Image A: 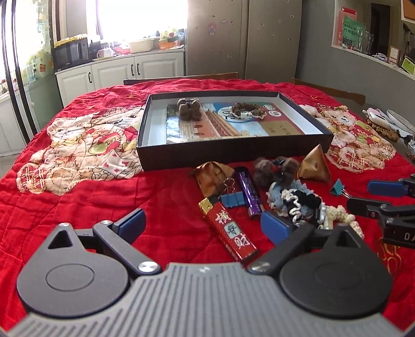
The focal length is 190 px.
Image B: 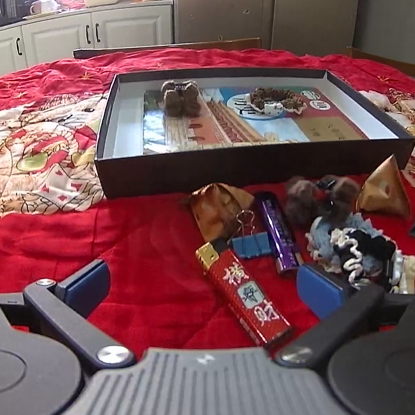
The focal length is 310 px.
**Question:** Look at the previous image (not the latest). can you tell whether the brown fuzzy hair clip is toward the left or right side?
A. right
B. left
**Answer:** A

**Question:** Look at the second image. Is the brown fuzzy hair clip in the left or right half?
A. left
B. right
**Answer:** B

